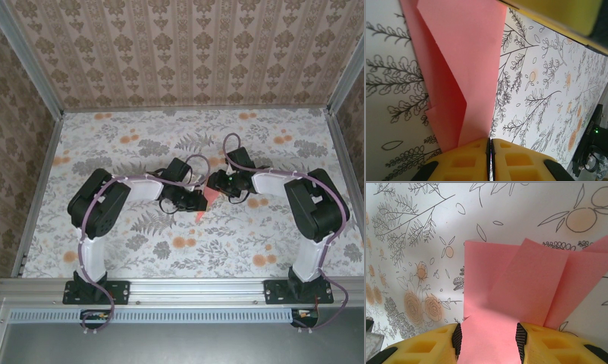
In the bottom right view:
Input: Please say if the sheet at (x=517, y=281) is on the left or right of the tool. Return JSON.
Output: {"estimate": "right"}
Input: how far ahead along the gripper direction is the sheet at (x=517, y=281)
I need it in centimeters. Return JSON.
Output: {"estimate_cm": 0.7}
